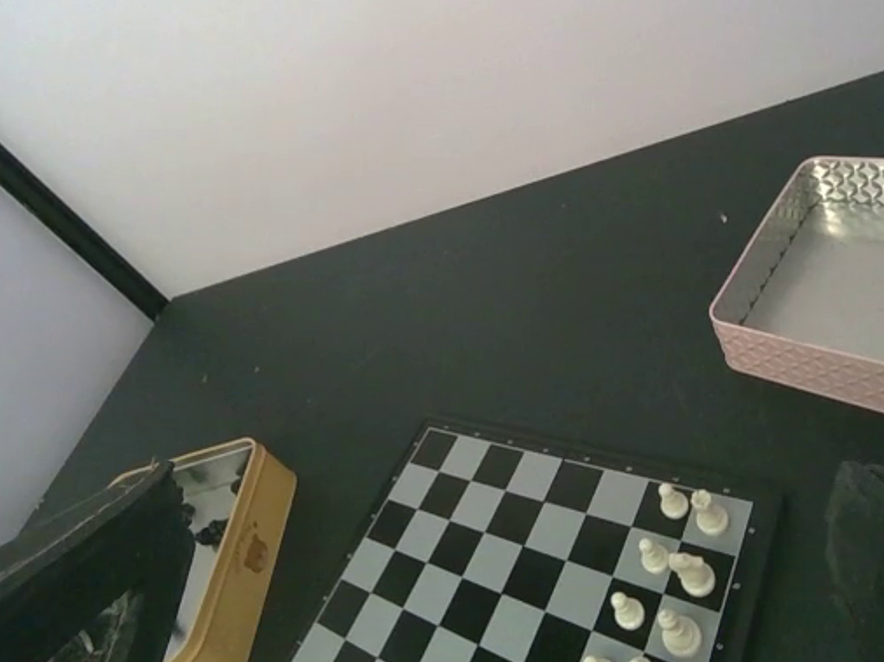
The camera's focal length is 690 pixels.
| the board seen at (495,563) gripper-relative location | left: 2 millimeters, then down: 286 millimeters, then forward: 236 millimeters |
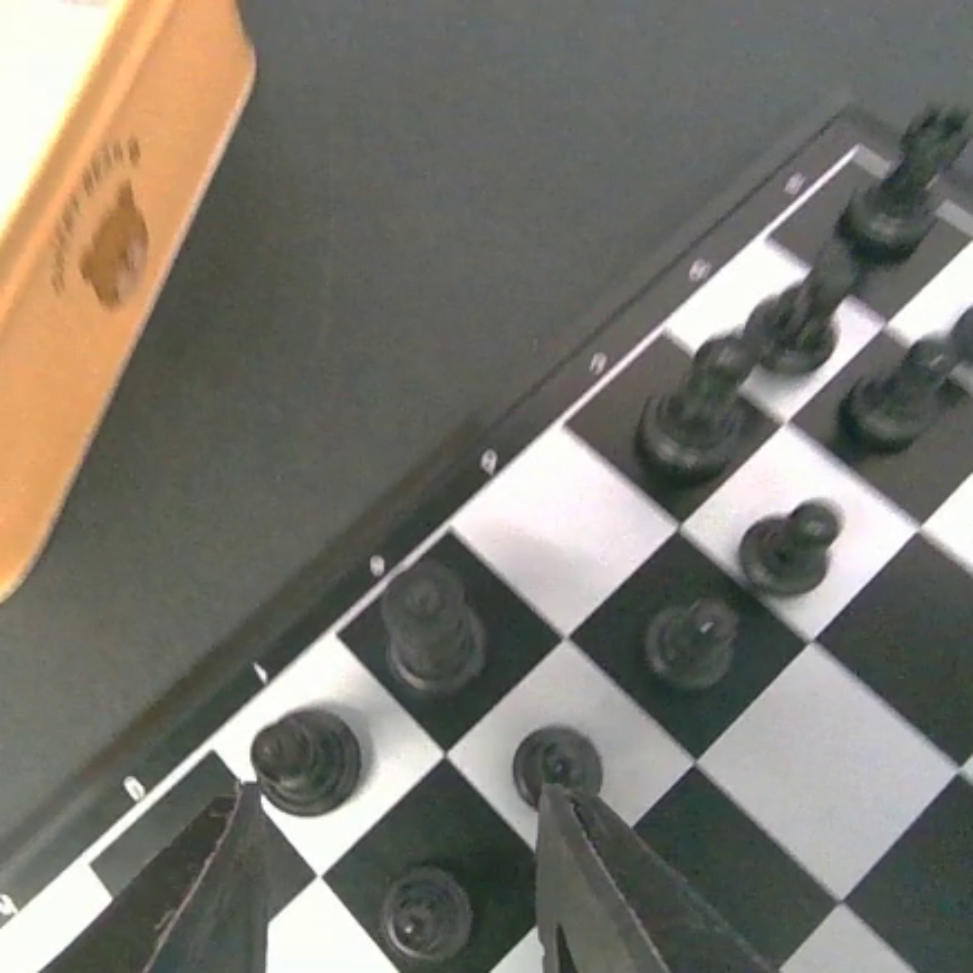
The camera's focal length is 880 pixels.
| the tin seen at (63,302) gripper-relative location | left: 69 millimeters, then up: 37 millimeters, then forward: 109 millimeters |
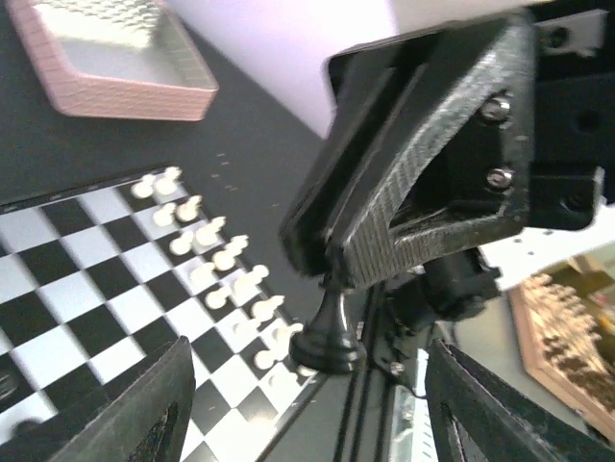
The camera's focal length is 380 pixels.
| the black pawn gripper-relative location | right: 4 millimeters, then up: 14 millimeters, then back: 4 millimeters |
